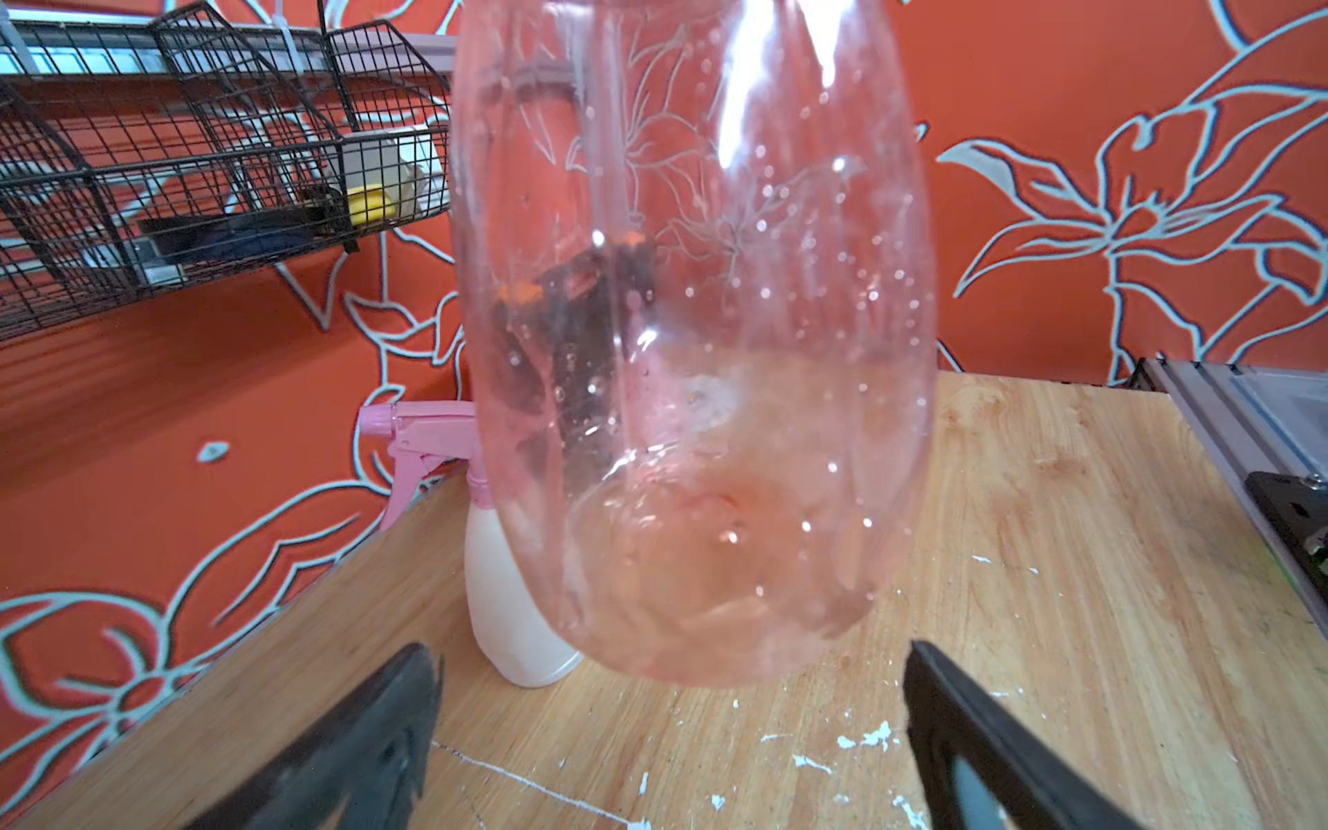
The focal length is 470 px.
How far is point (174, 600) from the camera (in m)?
0.363
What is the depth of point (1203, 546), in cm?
34.6
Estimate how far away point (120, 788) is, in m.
0.295
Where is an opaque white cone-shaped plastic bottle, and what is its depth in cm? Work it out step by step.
Pixel: (528, 652)
Opposite edges: (465, 541), (550, 683)
Size in the image = sqrt((550 - 465)**2 + (683 - 541)**2) = 165 px
Real size ~ 11.1 cm
Distance = focal length * real size / size in the image = 470 * 11.1 / 165 = 31.6 cm
